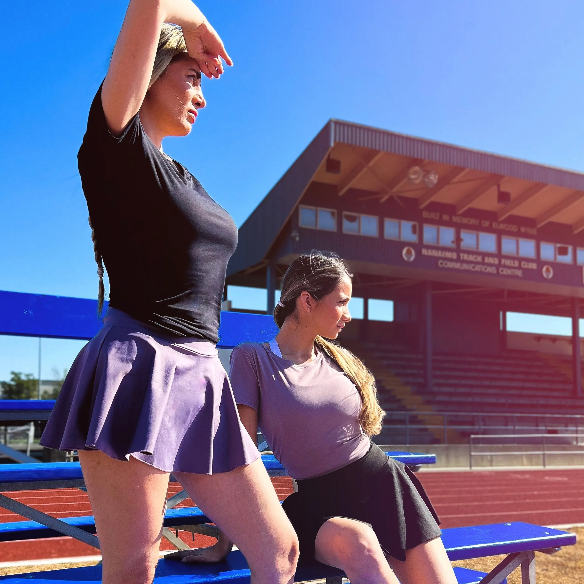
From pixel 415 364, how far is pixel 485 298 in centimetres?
609

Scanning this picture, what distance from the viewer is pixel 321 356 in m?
2.39

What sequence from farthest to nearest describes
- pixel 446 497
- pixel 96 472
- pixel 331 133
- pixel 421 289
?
pixel 421 289 > pixel 331 133 > pixel 446 497 > pixel 96 472

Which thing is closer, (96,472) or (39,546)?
(96,472)

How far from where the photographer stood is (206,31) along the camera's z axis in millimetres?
1617

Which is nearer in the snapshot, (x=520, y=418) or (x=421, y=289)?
(x=520, y=418)

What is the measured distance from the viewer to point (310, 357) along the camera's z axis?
93.4 inches

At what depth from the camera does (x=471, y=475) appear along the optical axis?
12393 mm

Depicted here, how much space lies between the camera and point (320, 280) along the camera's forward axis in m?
2.36

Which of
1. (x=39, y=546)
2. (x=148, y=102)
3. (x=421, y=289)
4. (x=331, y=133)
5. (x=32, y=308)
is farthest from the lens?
(x=421, y=289)

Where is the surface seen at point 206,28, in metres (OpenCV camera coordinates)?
(-0.21, -0.63, 1.61)

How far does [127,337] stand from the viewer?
1487 mm

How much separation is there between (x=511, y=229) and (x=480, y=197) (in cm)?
186

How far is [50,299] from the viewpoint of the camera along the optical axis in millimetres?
3453

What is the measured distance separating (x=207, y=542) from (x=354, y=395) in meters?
2.11

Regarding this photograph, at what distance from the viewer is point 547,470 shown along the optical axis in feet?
45.9

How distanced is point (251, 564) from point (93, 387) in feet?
1.86

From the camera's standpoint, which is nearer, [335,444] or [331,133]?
[335,444]

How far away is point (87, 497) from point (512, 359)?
2262 cm

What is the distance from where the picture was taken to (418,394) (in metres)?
19.5

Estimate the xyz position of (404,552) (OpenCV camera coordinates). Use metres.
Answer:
(0.34, 0.80, 2.06)

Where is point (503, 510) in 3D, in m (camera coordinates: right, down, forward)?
(2.66, 2.74, 8.47)

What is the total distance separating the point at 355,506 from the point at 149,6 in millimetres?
1572
